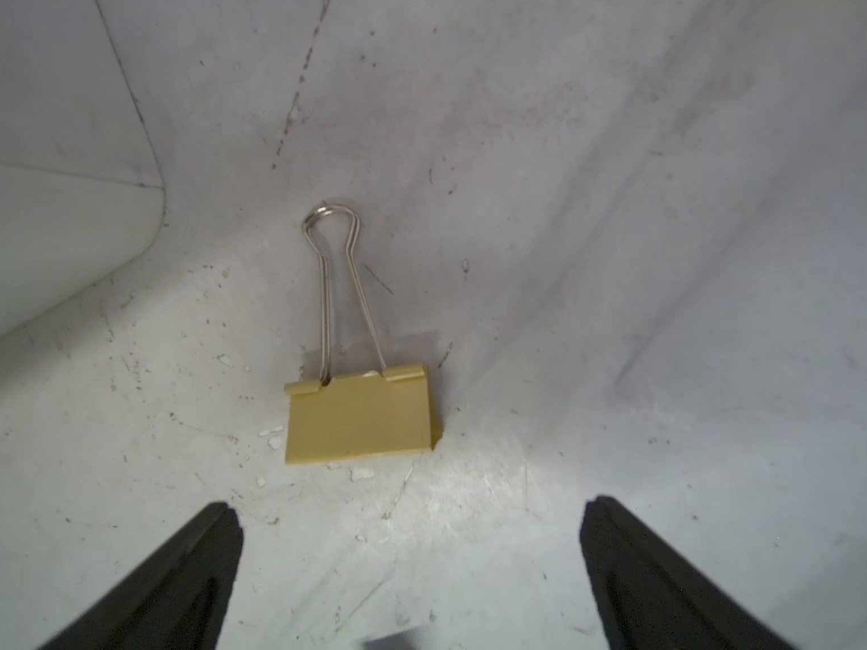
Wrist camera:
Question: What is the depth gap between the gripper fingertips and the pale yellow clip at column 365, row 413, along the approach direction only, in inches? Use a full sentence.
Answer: In the gripper's forward direction, the gap from the tips to the pale yellow clip at column 365, row 413 measures 1.4 in.

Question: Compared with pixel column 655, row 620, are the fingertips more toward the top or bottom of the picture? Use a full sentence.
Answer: The fingertips are nearer the top of the picture than pixel column 655, row 620.

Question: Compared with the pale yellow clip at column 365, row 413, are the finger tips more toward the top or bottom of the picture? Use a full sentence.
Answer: The finger tips are closer to the bottom edge than the pale yellow clip at column 365, row 413.

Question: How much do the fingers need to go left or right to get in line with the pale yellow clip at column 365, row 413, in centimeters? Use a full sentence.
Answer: The left/right gap between the gripper fingers and the pale yellow clip at column 365, row 413 measures 1.4 cm left.

